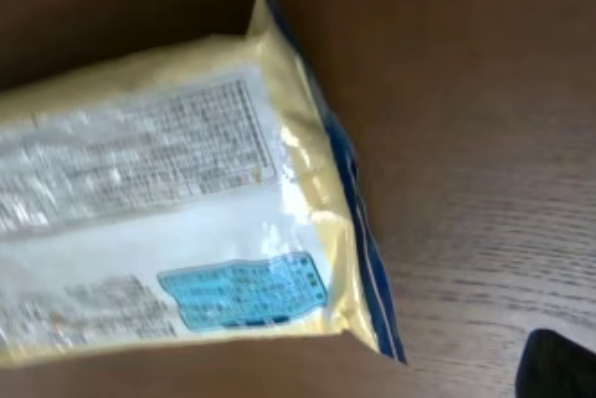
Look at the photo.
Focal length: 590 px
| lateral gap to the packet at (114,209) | 0.044 m to the left |
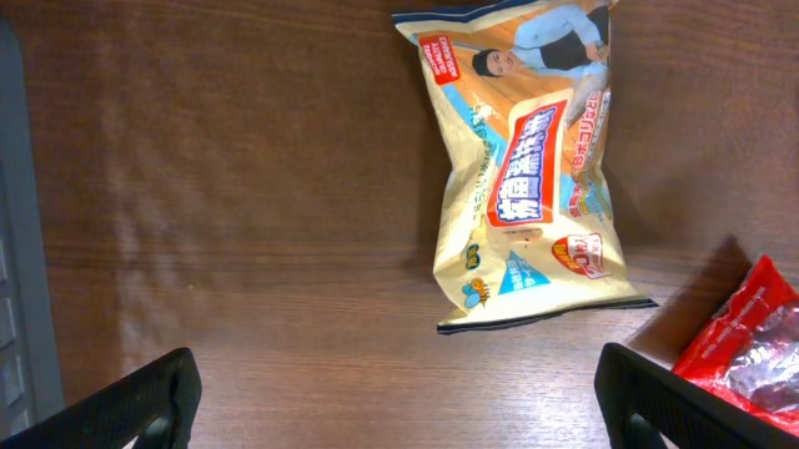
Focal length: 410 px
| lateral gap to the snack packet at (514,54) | 0.064 m to the right |
